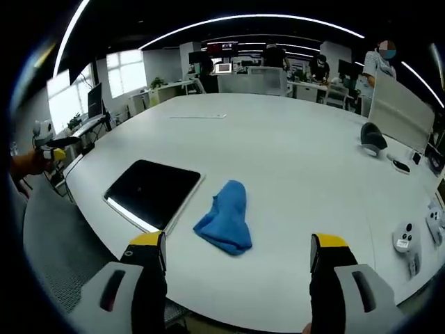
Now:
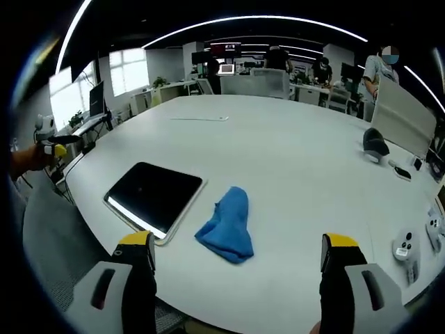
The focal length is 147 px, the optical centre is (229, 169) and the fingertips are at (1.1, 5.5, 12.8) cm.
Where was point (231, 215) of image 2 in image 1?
[229, 208]
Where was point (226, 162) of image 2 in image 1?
[223, 158]
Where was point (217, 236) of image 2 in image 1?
[215, 228]
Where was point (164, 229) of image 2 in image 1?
[163, 223]
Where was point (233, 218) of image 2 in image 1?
[231, 210]
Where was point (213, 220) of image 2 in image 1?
[212, 213]
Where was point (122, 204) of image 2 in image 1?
[121, 202]
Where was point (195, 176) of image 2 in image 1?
[193, 171]
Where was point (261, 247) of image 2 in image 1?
[259, 239]
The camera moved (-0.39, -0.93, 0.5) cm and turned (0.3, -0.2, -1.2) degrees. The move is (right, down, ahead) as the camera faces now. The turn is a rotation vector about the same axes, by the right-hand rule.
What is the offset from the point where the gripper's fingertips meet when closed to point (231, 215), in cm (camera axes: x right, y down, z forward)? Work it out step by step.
Same point in image 1: (229, 208)
Lens distortion: small
Corrected for the turn = (229, 208) rotated by (-0.3, 0.2, 1.2) degrees = (229, 209)
Disparity in y = 209 - 215 = -6 px, too small to triangulate
Depth: about 20.7 cm
Right of the camera: about 0.3 cm
Down from the camera: about 6.8 cm
Offset = (right, down, depth) - fingertips = (0.3, 6.8, 20.7) - (1.1, 5.5, 12.8) = (-0.8, 1.3, 7.9) cm
Between the fingers? no
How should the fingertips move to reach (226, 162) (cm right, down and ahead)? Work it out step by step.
Same point in image 1: (223, 158)
Lens distortion: small
Corrected for the turn = (223, 158) rotated by (-0.3, 0.2, 1.2) degrees = (224, 159)
Disparity in y = 159 - 162 = -3 px, too small to triangulate
Depth: about 34.8 cm
Right of the camera = (x - centre x) * depth / focal length = (226 - 229) * 34.8 / 147 = -0.7 cm
Down from the camera = (y - centre y) * depth / focal length = (162 - 169) * 34.8 / 147 = -1.7 cm
Offset = (right, down, depth) - fingertips = (-0.7, -1.7, 34.8) - (1.1, 5.5, 12.8) = (-1.8, -7.2, 22.0) cm
Between the fingers? no
